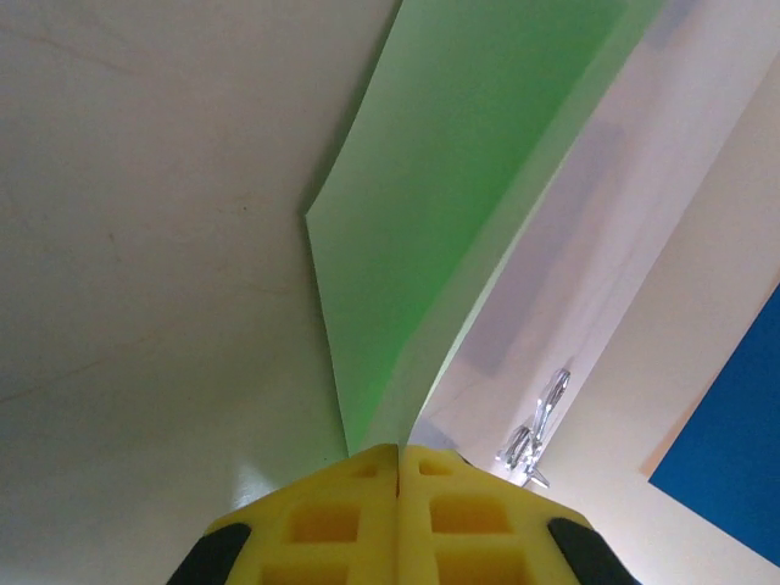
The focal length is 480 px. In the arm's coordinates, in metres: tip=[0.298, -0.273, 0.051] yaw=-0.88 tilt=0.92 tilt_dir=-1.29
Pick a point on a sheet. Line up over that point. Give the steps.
Sheet: at (469, 171)
Where the gripper would land: (286, 382)
Offset right in the picture ~ 0.037 m
Offset up in the picture ~ 0.043 m
Picture right, in the arm's axes = (cos(yaw), sin(yaw)) = (cos(-0.88), sin(-0.88)) = (0.637, -0.771)
Picture up, in the arm's axes = (-sin(yaw), cos(yaw)) = (0.771, 0.637)
Move = offset right * picture right + offset up * picture up = 0.037 * (0.637, -0.771) + 0.043 * (0.771, 0.637) = (0.057, -0.001) m
Target = tip + move = (0.298, -0.273) + (0.057, -0.001) = (0.355, -0.274) m
Distance to move = sqrt(0.057**2 + (-0.001)**2) = 0.057 m
Already lined up (within 0.02 m)? 0.057 >= 0.02, so no
